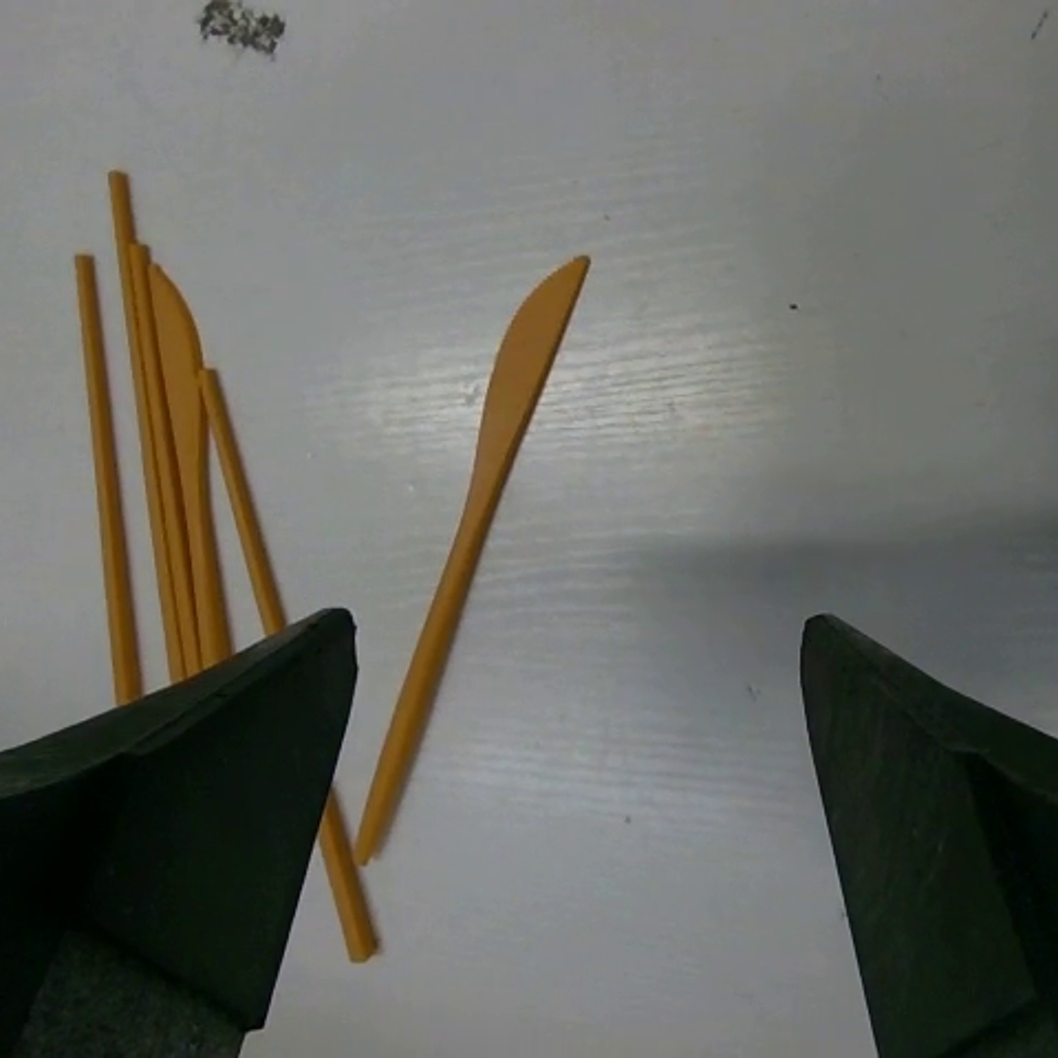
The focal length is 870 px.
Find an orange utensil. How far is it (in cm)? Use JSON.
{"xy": [532, 340], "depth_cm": 22.5}
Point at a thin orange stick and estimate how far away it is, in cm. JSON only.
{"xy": [351, 904], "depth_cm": 26.6}
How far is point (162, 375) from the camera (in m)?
0.264
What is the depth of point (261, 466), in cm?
25.9
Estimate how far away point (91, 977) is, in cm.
7.5
